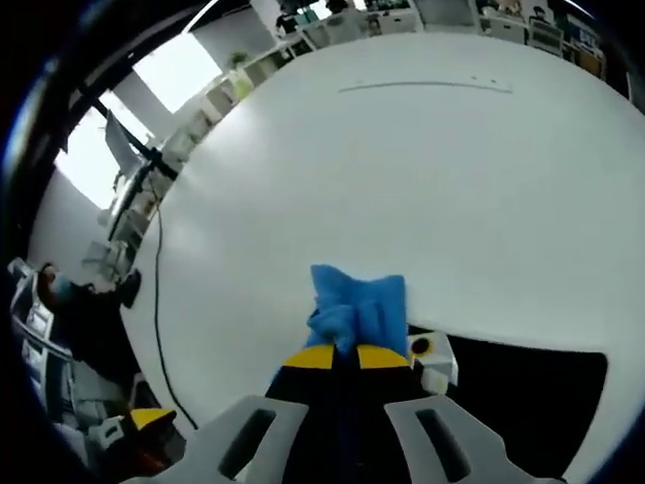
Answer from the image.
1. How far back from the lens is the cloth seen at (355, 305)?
Close to 11cm.
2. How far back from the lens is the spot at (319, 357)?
Close to 9cm.
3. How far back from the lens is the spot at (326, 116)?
Close to 28cm.
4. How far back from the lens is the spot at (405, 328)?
Close to 11cm.
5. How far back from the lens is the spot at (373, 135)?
Close to 22cm.
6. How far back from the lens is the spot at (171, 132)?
Close to 292cm.
